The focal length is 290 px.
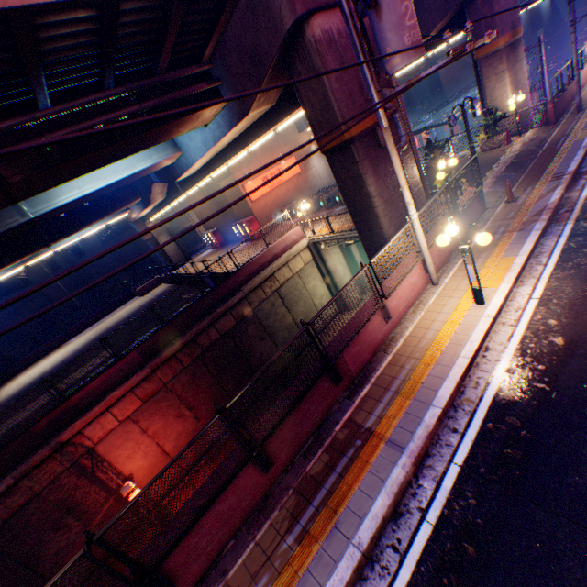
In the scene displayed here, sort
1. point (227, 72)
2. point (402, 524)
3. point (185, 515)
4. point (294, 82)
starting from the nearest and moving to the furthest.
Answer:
point (294, 82) → point (402, 524) → point (185, 515) → point (227, 72)

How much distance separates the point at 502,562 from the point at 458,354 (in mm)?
3562

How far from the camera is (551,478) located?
4215 mm

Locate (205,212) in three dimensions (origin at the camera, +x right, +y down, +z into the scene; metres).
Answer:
(-9.80, -9.08, 32.84)

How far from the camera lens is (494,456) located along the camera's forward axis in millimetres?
4758

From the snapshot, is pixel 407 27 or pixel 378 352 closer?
pixel 407 27

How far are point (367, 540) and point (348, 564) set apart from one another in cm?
41

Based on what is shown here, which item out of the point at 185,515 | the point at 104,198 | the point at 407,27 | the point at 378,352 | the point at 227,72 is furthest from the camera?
the point at 104,198

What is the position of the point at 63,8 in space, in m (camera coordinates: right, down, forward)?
(-4.28, -5.31, 5.47)

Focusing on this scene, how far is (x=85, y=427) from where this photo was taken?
12.8 metres

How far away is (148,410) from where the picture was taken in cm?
1427

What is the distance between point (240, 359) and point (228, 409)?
12372 millimetres

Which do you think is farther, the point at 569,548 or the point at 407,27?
the point at 407,27

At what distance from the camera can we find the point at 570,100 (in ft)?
57.5

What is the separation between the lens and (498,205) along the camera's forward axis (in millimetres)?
11281

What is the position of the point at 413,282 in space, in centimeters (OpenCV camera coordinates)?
(351, -31, 861)

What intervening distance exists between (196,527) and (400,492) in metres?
3.50

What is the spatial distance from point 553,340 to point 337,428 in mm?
4759

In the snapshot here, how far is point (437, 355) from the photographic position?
22.0 ft

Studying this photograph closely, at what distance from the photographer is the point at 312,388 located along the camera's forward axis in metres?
6.43

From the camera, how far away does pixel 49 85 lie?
755cm

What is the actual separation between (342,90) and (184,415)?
51.8 ft

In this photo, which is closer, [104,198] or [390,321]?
[390,321]
